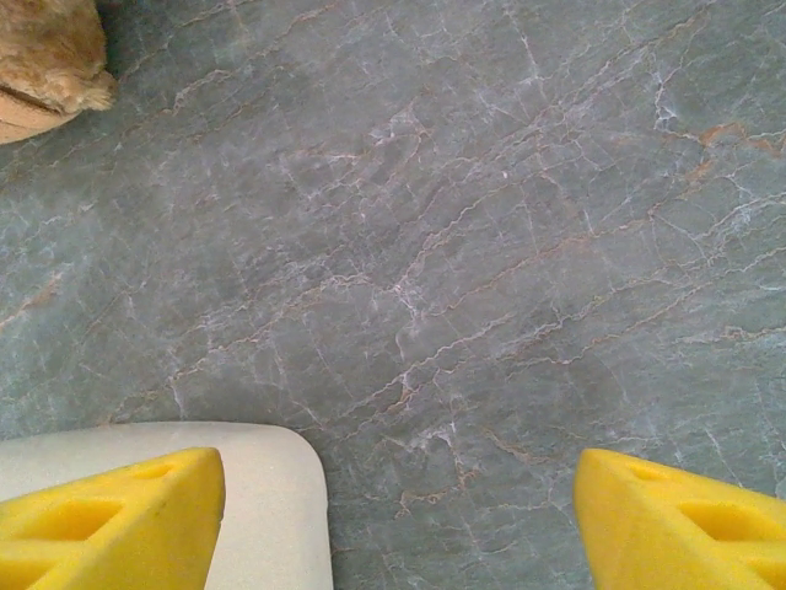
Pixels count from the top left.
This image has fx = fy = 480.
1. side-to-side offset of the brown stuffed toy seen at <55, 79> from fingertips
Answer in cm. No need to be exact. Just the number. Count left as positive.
19
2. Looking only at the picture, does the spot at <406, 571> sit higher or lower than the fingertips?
lower
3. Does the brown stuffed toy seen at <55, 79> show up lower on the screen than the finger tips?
no
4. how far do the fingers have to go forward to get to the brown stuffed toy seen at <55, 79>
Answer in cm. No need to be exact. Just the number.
22
